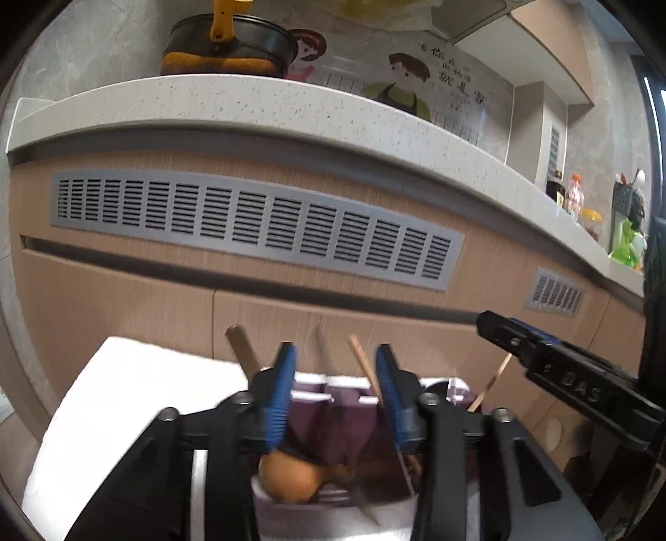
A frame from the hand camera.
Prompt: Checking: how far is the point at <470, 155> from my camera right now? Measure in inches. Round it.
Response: approx. 9 in

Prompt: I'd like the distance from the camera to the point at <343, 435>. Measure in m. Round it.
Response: approx. 0.16 m

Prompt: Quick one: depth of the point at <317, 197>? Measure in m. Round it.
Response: approx. 0.25 m

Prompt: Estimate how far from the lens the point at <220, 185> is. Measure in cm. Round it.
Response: approx. 23 cm

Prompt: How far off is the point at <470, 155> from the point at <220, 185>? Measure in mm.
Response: approx. 275 mm

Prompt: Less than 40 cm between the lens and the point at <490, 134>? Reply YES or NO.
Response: NO

